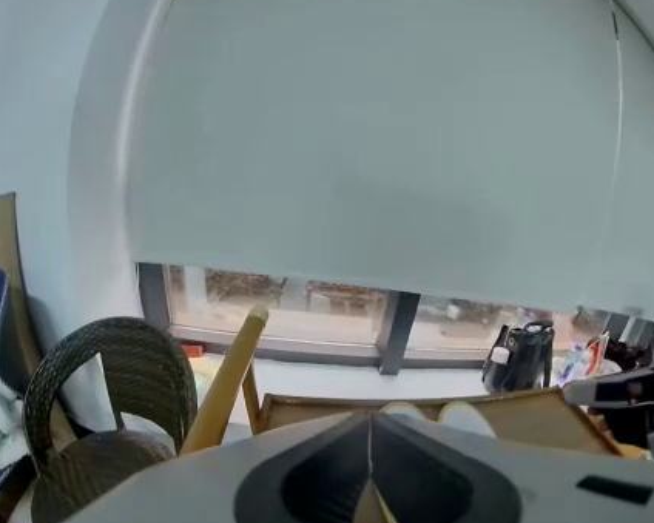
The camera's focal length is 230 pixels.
(1) Locate a big pale roller blind and estimate the distance from the camera (cm).
Solution: (398, 104), 54.1 cm
